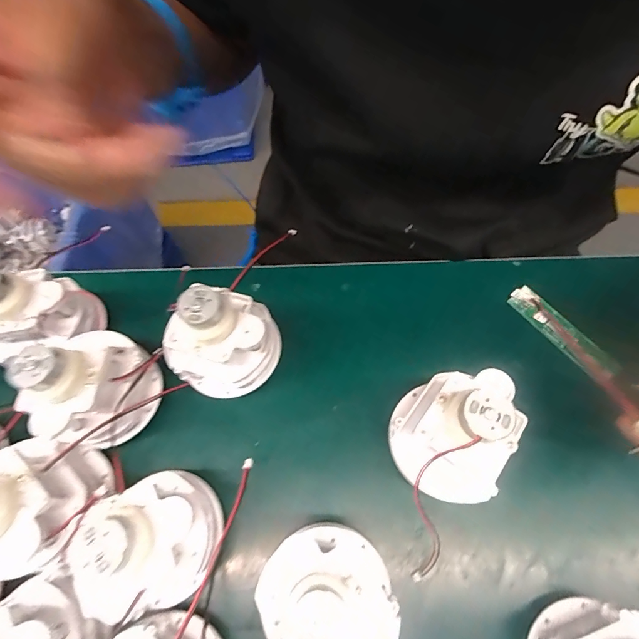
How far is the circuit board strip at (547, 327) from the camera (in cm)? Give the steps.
Endpoints: (515, 289), (614, 375)
Actual size ≈ 9.5 cm
Size in pixels = √((614 - 515)² + (375 - 289)²) = 131 px
Focal length ≈ 390 px
Distance = focal length × actual size / size in pixels = 390 × 9.5 / 131 = 28.3 cm
